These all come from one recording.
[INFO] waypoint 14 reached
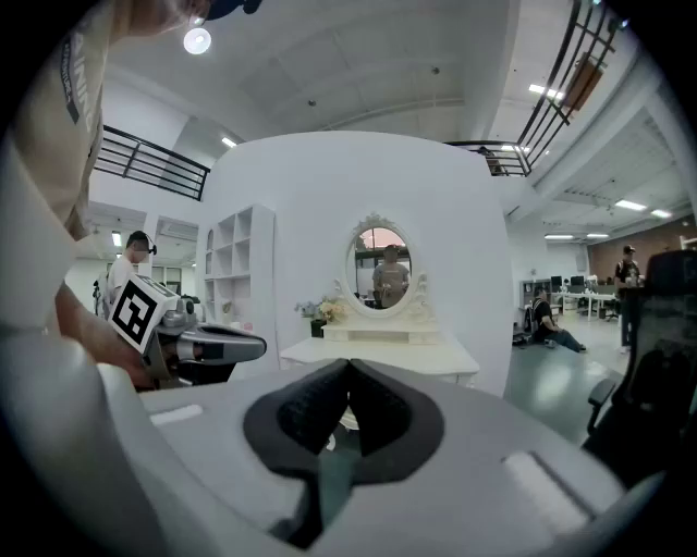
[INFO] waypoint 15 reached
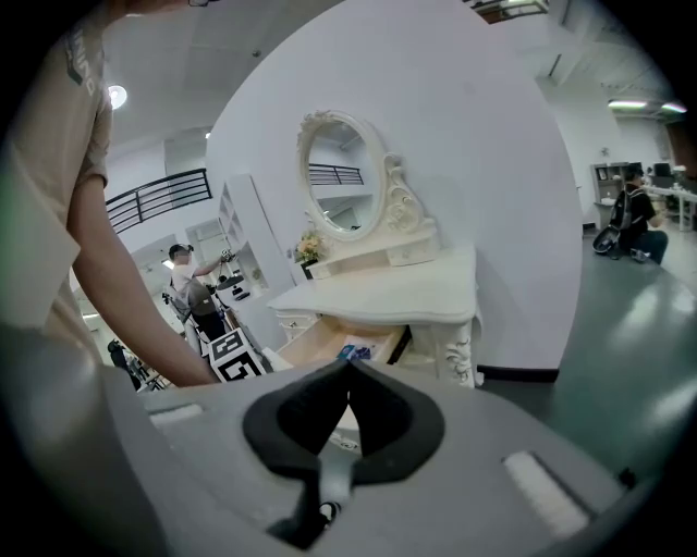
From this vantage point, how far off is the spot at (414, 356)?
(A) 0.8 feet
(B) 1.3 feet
B

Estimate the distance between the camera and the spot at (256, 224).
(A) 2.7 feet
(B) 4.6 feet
B

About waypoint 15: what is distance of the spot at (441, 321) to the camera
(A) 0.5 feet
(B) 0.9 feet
B

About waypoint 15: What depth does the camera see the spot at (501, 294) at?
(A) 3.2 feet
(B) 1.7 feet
B

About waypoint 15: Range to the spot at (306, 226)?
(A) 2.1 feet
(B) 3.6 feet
B

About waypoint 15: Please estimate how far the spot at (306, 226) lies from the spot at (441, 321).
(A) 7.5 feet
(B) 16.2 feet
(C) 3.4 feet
C

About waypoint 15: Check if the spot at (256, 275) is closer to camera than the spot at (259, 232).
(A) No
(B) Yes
A

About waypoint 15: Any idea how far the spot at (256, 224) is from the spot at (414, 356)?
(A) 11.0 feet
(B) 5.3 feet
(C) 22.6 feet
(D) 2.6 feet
B

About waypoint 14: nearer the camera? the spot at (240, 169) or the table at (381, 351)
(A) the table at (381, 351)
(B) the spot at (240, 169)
A

